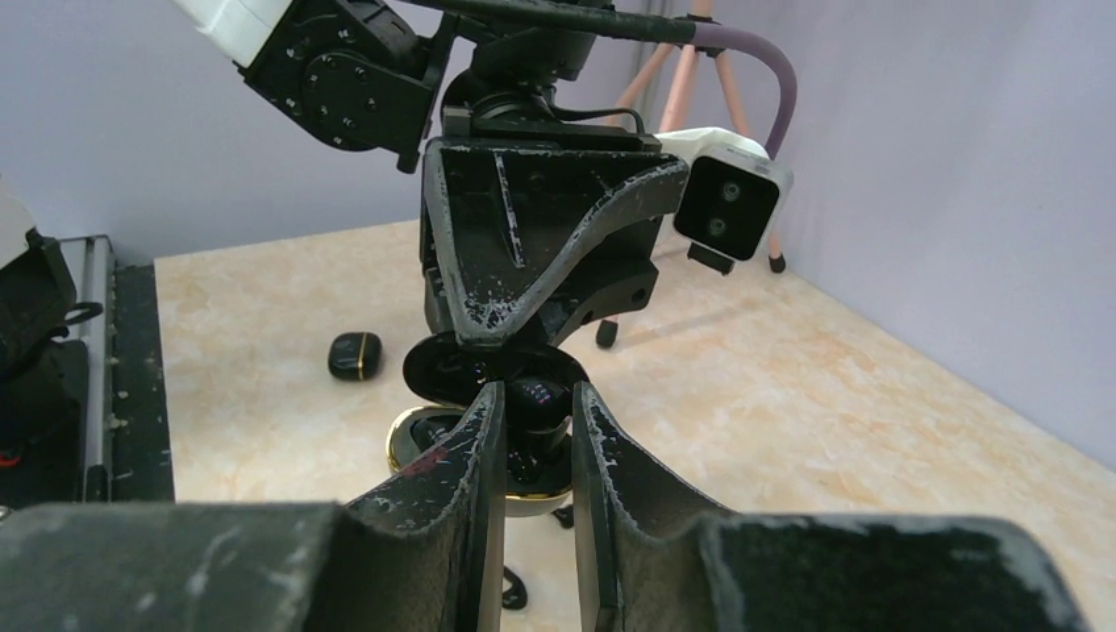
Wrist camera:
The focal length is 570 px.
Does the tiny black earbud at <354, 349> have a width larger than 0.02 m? yes
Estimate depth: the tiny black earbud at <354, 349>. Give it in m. 0.493 m
